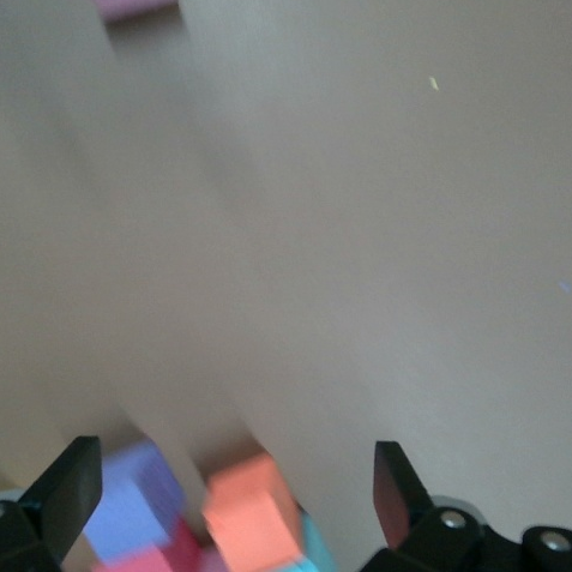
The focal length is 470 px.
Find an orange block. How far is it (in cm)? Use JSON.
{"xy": [252, 515], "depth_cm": 35.4}
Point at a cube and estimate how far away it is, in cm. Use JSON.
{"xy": [134, 518], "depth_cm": 36.0}
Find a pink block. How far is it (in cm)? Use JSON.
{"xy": [180, 547], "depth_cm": 39.6}
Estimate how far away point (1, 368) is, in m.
0.41
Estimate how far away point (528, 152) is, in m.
0.36
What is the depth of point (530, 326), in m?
0.39
